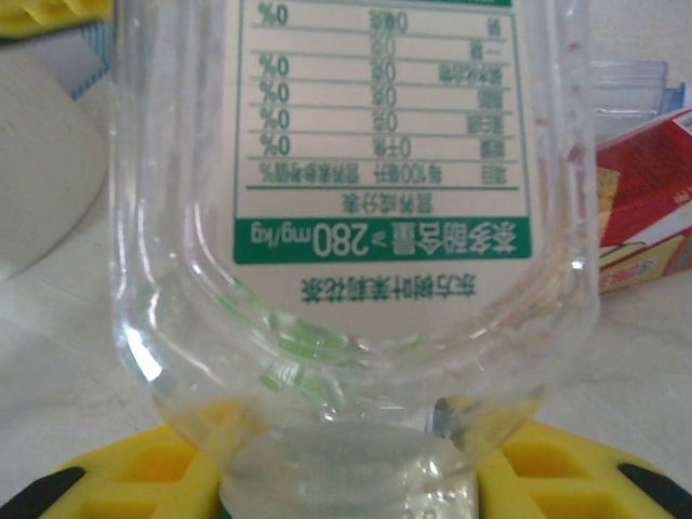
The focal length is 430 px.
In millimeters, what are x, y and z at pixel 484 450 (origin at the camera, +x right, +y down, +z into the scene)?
(23, 30, 67)

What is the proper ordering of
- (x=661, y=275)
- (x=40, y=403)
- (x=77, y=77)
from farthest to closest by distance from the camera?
(x=77, y=77) > (x=40, y=403) > (x=661, y=275)

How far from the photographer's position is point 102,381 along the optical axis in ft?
0.979

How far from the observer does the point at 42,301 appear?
364mm

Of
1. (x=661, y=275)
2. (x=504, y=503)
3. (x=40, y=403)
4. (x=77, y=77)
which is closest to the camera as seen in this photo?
(x=504, y=503)

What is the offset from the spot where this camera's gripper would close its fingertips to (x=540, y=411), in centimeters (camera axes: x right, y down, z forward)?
(9.6, 3.9, 11.4)

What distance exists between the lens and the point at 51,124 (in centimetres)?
37.3

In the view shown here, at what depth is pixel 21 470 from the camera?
0.916 ft

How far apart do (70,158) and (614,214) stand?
432mm

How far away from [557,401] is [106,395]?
0.923ft

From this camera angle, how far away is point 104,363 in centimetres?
30.6

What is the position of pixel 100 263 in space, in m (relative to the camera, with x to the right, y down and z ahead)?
(-0.210, 0.002, 0.367)

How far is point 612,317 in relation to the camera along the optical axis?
0.219 m

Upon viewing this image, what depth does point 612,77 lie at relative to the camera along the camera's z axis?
0.299 meters

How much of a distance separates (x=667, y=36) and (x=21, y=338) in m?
0.551

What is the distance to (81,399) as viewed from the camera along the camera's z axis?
0.295 meters

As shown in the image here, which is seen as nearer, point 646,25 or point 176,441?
point 176,441

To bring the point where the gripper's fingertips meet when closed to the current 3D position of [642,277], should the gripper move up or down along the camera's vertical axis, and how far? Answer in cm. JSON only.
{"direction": "up", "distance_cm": 2.7}

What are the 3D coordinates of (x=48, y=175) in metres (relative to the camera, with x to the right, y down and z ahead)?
(-0.260, -0.076, 0.373)

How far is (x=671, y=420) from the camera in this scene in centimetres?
18.9

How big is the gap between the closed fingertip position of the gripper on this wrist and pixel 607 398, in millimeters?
169

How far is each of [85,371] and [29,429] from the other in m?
0.051

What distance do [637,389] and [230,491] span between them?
0.211m

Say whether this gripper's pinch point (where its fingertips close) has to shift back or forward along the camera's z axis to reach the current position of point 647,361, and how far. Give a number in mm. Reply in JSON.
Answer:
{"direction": "forward", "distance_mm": 111}

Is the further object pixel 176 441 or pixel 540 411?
pixel 540 411

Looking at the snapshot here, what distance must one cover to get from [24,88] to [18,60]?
2.6cm
